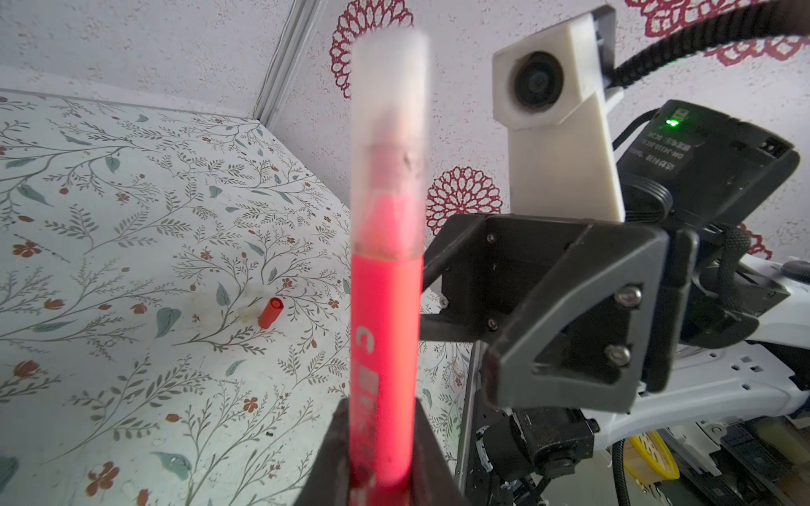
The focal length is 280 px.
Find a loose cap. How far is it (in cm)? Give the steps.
Position in the image: (270, 312)
Opposite edges: (261, 328), (280, 298)
Size in the image = sqrt((280 - 261)^2 + (328 - 298)^2) = 36 px
True size ≈ 4.2 cm
Distance from the camera = focal length * true size / size in the image = 280 * 4.2 / 36 = 32.7 cm
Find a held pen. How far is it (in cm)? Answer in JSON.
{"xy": [385, 350], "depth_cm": 5.9}
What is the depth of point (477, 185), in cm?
61.7
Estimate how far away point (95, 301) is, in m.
0.258
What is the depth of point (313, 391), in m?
0.323
